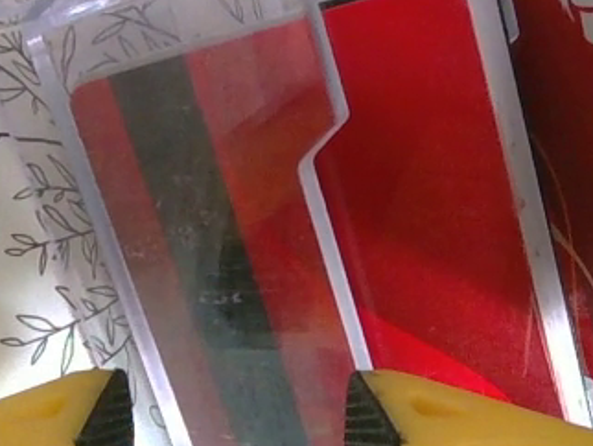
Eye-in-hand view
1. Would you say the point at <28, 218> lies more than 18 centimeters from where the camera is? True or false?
false
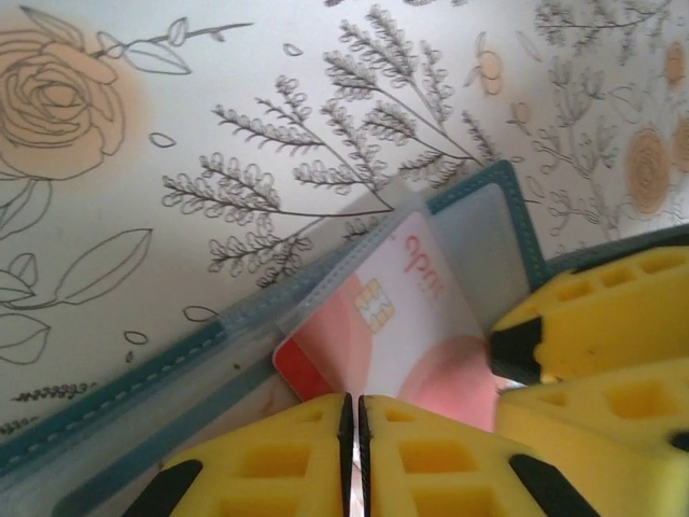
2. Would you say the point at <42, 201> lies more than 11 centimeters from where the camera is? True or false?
false
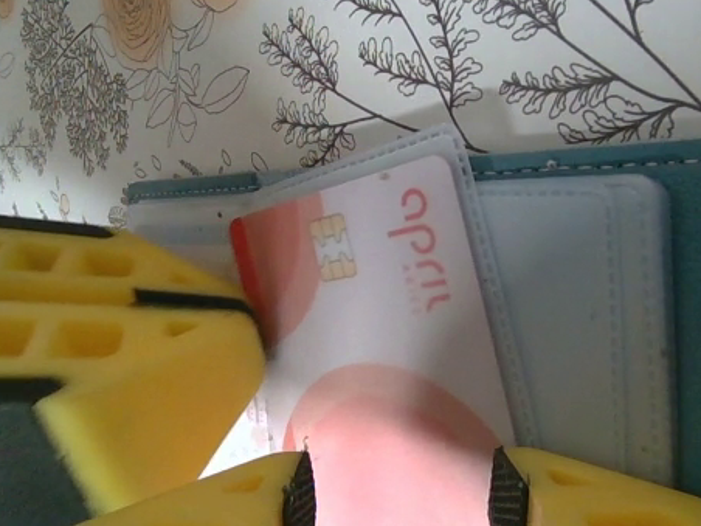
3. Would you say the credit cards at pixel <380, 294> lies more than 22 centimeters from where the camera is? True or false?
false
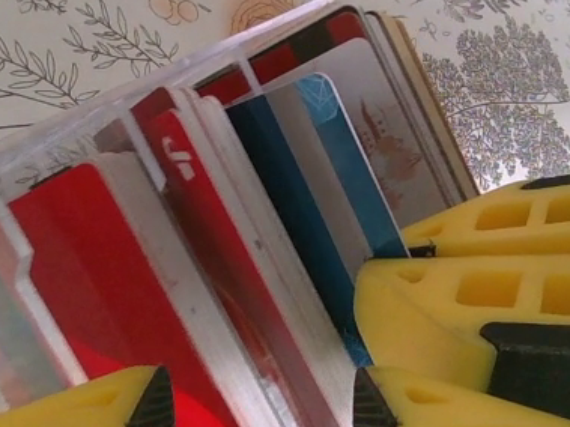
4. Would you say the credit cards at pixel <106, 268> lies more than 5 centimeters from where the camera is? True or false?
true
